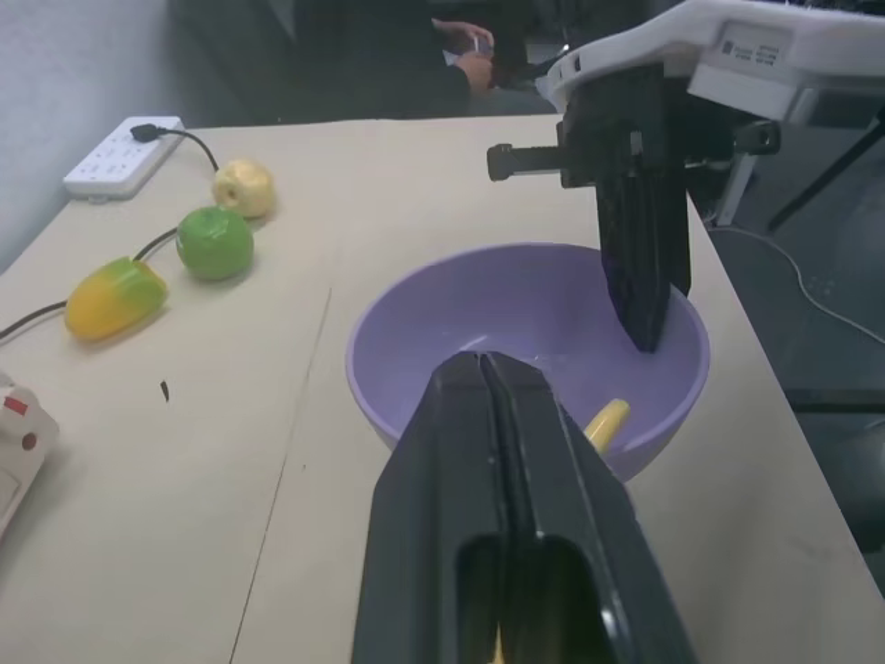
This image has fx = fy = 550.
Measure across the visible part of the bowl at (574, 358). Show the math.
Actual size ≈ 14.2 cm
Edge pixels: (357, 325), (705, 379)
Size in the image = √((705 - 357)² + (379 - 325)²) = 352 px
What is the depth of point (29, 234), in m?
0.657
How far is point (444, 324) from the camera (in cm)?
26.9
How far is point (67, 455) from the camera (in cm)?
39.4
